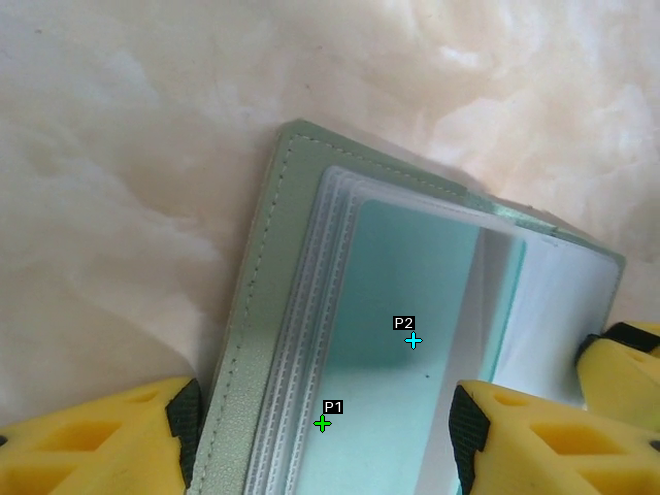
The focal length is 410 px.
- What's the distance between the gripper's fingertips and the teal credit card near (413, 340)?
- Around 3.0 cm, I'd say.
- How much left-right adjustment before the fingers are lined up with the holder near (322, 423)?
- Should be 0.1 cm to the left.
